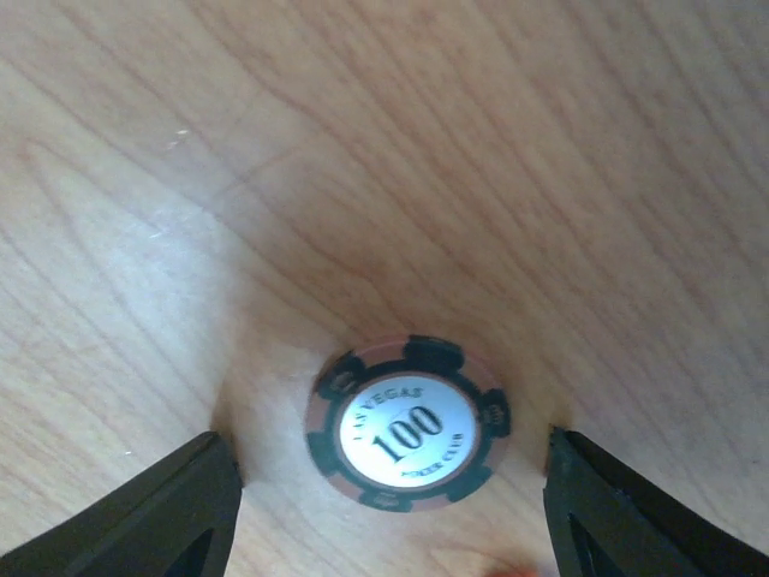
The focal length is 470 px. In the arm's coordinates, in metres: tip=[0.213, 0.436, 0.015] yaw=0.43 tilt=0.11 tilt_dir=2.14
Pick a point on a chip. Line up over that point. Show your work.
Chip: pixel (410, 415)
Going straight down, the gripper lands at: (390, 454)
Offset right in the image ≈ 0.004 m
Offset up in the image ≈ 0.010 m
Image right, in the arm's axes = (cos(yaw), sin(yaw)) = (cos(0.43), sin(0.43)) = (0.909, 0.417)
Image up, in the arm's axes = (-sin(yaw), cos(yaw)) = (-0.417, 0.909)
Move = offset right × image right + offset up × image up = 0.004 × (0.909, 0.417) + 0.010 × (-0.417, 0.909) = (-0.001, 0.011) m
Goal = tip + move = (0.213, 0.436) + (-0.001, 0.011) = (0.212, 0.447) m
Distance to move = √((-0.001)² + 0.011²) = 0.011 m
Lined up to begin with (within 0.02 m)? 0.011 < 0.02, so yes
